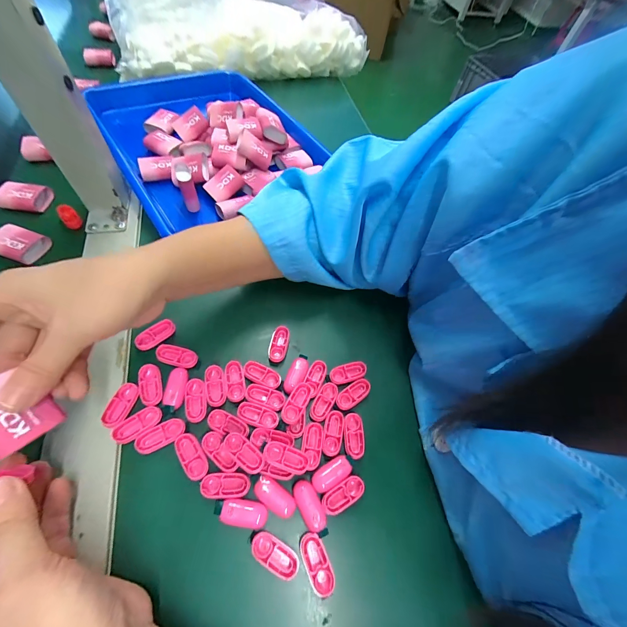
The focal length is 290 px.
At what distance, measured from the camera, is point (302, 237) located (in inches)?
9.85

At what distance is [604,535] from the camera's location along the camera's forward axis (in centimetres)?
12.6

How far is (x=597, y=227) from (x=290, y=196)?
0.21m

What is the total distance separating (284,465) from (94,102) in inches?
20.62

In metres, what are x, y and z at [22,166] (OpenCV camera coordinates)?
(-0.356, -0.180, 0.360)

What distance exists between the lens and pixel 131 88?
41.8cm

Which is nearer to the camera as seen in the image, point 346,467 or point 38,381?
point 38,381

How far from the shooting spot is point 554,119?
15.2 centimetres

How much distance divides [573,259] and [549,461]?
0.360ft

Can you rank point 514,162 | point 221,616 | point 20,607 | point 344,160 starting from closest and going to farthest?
point 20,607 → point 514,162 → point 221,616 → point 344,160

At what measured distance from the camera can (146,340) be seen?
0.847ft

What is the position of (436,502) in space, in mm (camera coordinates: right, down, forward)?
(97, 150, 233)

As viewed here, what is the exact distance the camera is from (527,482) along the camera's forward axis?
0.545ft

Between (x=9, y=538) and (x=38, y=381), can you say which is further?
(x=38, y=381)

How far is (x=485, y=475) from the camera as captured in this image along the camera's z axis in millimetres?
184

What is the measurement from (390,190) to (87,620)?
11.37 inches

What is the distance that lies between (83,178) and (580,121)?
0.40 meters

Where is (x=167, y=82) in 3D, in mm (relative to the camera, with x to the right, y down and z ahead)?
(-216, -342, 437)

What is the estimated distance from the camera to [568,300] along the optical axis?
0.16 metres

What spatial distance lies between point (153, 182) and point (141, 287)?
0.24 m

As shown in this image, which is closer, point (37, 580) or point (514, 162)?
point (37, 580)

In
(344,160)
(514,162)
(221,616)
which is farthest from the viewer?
(344,160)

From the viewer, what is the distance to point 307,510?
21.1 cm
